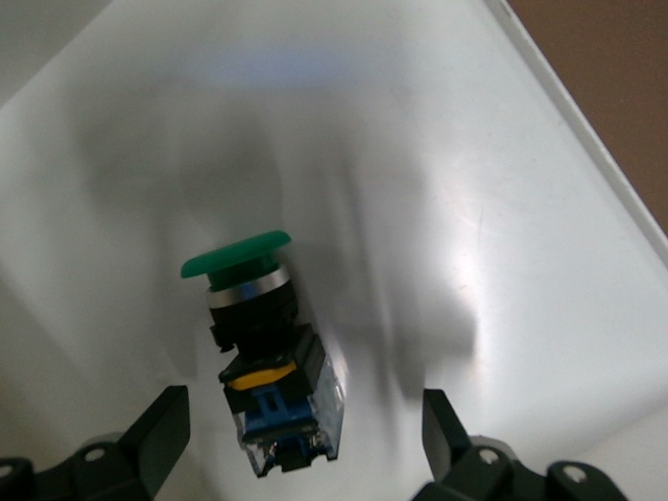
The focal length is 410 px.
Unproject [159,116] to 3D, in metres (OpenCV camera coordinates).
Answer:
(-0.070, -0.053, 0.157)

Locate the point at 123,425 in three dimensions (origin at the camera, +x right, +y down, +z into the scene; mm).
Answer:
(-96, 78, 180)

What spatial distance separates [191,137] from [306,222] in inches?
2.21

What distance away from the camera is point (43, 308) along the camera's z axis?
17.5 cm

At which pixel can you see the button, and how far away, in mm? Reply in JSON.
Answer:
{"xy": [260, 344], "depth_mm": 137}

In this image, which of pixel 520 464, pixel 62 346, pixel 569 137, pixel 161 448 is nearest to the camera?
pixel 520 464

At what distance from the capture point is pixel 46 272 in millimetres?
172

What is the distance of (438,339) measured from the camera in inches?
6.36

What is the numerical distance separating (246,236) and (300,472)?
106mm

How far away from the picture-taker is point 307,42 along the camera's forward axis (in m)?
0.148

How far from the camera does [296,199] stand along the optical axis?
158 millimetres

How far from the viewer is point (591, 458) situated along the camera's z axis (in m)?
0.157

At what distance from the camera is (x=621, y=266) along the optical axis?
151mm

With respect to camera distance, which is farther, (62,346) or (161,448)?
(62,346)

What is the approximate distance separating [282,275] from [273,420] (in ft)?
0.158

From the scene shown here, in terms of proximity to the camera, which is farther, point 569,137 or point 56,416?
point 56,416

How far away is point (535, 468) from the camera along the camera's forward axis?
16.4cm

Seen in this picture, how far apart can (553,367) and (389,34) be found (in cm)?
14.2
